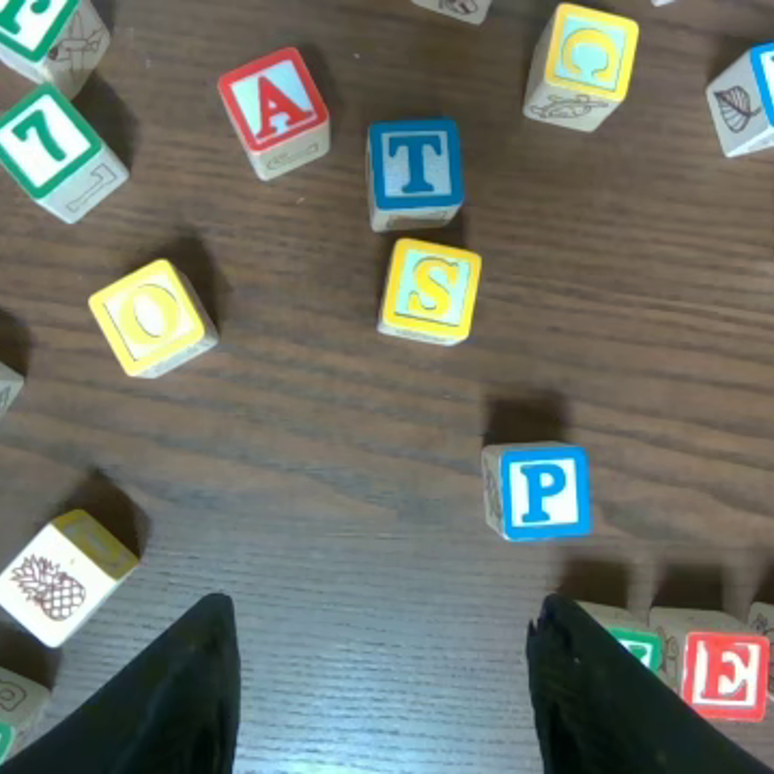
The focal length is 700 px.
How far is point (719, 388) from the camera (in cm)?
27.2
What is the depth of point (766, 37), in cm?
27.6
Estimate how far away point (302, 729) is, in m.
0.259
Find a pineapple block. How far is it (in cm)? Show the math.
Position in the image: (76, 562)
Opposite edges: (30, 544), (97, 608)
Size in pixels = √((97 − 30)² + (608 − 544)²) = 93 px
Actual size ≈ 3.0 cm
Depth = focal length × actual size ÷ size in pixels = 700 × 3.0 ÷ 93 = 22.6 cm
